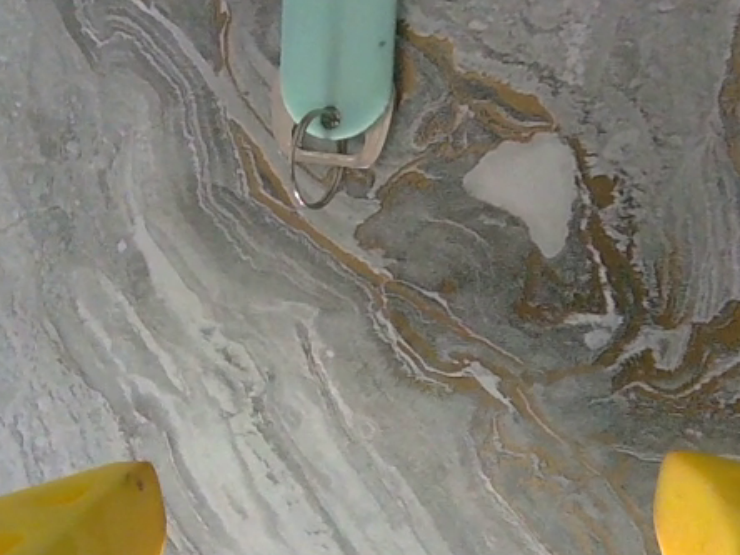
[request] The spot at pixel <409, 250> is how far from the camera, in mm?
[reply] 123
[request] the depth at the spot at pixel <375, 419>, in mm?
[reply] 132
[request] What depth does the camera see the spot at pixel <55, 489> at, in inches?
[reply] 3.4
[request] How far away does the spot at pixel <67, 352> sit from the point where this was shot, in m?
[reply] 0.157
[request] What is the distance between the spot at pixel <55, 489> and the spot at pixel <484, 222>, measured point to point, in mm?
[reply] 78
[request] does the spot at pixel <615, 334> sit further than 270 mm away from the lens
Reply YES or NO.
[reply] NO
